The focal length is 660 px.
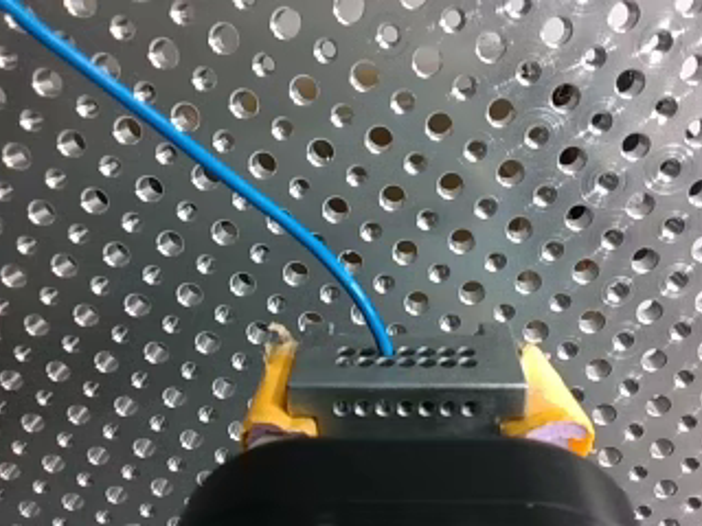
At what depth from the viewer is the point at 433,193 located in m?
0.222

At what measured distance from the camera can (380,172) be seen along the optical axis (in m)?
0.221

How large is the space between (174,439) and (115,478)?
34 millimetres

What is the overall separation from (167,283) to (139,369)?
0.128ft

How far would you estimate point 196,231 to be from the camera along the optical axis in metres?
0.235

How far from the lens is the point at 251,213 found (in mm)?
231

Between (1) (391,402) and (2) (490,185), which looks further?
(2) (490,185)

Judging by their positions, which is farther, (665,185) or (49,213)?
(49,213)

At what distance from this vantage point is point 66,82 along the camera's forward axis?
22.0 centimetres

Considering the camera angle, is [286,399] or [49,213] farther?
[49,213]

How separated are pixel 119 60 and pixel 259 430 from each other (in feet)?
0.481

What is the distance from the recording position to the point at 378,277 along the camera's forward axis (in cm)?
23.5

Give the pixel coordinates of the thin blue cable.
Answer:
(205, 158)

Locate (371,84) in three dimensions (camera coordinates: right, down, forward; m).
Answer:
(0.007, -0.057, 0.213)

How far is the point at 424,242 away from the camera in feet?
0.749

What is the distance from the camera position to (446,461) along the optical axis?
3.21 inches

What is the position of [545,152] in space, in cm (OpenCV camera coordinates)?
(6.3, -3.6, 21.3)

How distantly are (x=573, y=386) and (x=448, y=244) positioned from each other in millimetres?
75
